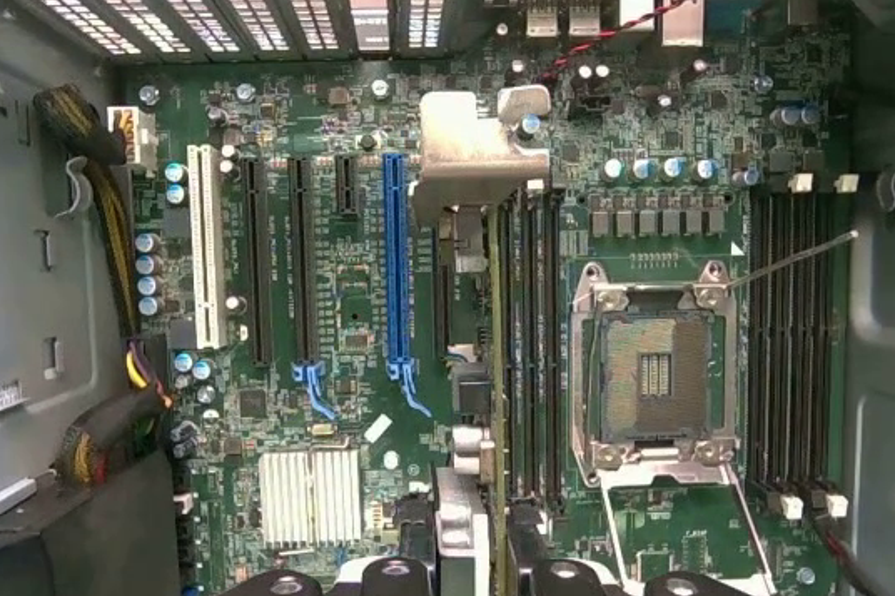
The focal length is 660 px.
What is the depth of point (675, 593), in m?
0.100
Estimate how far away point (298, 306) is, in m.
0.291
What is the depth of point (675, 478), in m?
0.304
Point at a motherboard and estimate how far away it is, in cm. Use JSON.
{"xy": [324, 318], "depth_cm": 29.3}
